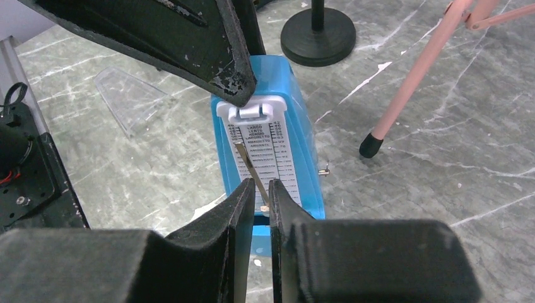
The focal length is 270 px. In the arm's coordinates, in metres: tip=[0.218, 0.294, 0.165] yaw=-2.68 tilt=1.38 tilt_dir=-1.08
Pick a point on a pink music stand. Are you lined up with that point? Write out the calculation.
Pink music stand: pixel (478, 19)
Spot straight below the gripper: (290, 240)
Offset right in the picture ≈ 0.237 m
Offset up in the picture ≈ 0.235 m
Picture right, in the arm's axes = (cos(yaw), sin(yaw)) = (cos(-2.68), sin(-2.68)) = (-0.895, -0.445)
Picture up, in the arm's axes = (-sin(yaw), cos(yaw)) = (0.445, -0.895)
Move = offset right × picture right + offset up × picture up = 0.237 × (-0.895, -0.445) + 0.235 × (0.445, -0.895) = (-0.108, -0.316) m
Goal = tip + move = (0.218, 0.294) + (-0.108, -0.316) = (0.110, -0.022) m
Distance to move = √((-0.108)² + (-0.316)²) = 0.334 m
Lined up (within 0.02 m)? 0.334 ≥ 0.02, so no
